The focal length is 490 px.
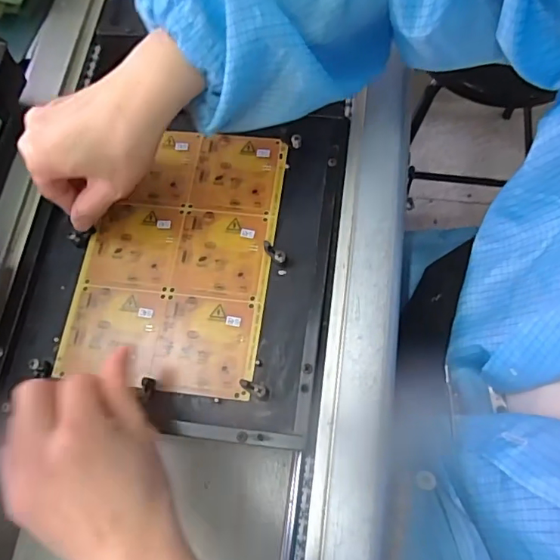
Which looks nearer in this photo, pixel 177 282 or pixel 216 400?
pixel 216 400

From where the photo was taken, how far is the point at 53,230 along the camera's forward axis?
394mm

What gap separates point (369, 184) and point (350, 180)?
0.085ft

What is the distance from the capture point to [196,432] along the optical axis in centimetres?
32.7

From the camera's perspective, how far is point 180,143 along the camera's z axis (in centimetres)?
41.6

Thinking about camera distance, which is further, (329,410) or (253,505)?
(253,505)

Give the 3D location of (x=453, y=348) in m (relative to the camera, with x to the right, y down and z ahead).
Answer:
(0.128, 0.050, 0.358)

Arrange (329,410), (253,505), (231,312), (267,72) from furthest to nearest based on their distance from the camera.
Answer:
(253,505) → (231,312) → (329,410) → (267,72)

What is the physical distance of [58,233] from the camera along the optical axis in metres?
0.394

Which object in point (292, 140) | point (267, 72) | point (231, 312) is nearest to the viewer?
point (267, 72)

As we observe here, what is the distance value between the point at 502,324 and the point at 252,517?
309 mm

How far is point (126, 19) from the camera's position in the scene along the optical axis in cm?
45.8

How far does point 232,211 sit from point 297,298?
0.291 ft

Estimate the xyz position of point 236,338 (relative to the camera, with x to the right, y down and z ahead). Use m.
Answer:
(-0.031, 0.042, 0.354)

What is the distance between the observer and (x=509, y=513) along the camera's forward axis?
0.877 feet

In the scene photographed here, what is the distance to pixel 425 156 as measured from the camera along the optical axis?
124.1cm

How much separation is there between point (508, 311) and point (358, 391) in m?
0.110

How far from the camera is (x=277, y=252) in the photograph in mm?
363

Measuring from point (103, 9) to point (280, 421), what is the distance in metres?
0.401

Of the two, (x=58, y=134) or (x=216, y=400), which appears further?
(x=216, y=400)

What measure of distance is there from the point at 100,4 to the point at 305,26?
268mm

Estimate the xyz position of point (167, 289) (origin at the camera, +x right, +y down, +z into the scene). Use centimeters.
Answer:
(-8.4, 0.7, 37.2)

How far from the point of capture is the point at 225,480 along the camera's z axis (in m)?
0.482
